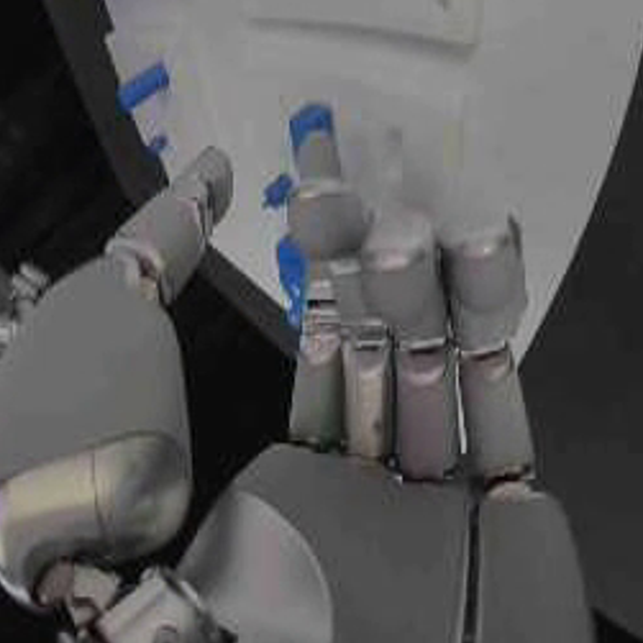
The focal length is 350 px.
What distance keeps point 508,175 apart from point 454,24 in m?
0.049

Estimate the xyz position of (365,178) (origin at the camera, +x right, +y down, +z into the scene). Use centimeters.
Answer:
(2.0, -5.2, 15.3)

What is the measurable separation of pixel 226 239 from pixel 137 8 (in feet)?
0.661

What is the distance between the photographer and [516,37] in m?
0.082

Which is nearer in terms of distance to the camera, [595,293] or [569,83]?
[569,83]

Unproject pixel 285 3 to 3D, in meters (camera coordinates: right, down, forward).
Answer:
(-0.013, -0.104, 0.118)

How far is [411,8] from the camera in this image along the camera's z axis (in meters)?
0.090

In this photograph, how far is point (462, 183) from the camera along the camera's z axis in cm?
13.1

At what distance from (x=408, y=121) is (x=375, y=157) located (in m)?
0.024

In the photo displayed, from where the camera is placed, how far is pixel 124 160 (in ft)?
1.715

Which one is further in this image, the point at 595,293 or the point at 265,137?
the point at 265,137

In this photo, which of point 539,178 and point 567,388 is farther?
point 567,388

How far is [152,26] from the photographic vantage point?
0.662ft

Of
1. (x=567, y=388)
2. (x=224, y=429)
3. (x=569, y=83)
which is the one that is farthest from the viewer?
(x=224, y=429)

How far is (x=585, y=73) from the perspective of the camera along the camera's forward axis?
0.075m

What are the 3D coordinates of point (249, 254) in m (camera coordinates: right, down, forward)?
(-0.070, -0.052, 0.334)

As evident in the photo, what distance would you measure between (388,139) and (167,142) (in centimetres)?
22.9

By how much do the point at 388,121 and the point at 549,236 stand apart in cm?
7.2

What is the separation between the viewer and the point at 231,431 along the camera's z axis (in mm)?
560

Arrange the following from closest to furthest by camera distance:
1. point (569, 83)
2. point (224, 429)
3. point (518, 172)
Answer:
point (569, 83) < point (518, 172) < point (224, 429)

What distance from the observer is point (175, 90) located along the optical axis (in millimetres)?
214

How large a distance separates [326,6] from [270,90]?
6.0 cm

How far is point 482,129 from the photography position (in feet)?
0.361
